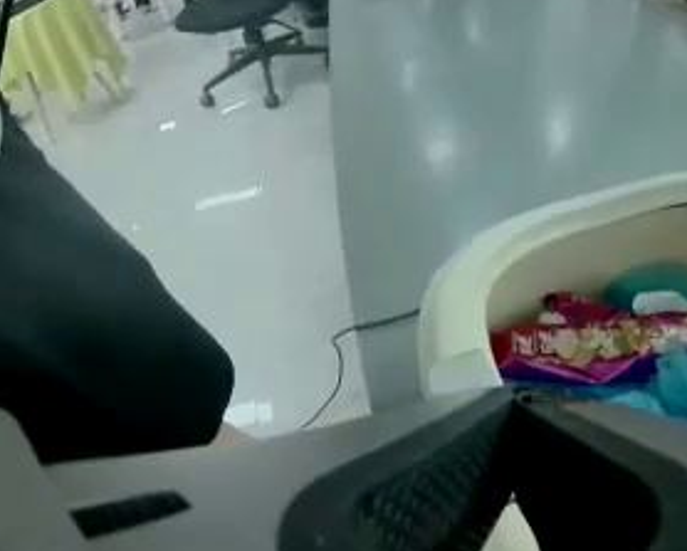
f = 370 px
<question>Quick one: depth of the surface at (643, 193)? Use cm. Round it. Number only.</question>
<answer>19</answer>
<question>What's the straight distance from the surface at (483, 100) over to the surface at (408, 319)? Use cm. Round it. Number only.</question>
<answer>70</answer>
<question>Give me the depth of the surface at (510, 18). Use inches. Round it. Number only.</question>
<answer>48</answer>
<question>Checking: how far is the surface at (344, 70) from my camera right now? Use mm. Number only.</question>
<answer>1192</answer>
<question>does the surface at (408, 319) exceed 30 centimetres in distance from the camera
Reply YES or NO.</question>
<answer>YES</answer>
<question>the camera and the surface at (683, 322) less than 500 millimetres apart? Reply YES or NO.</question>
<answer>YES</answer>
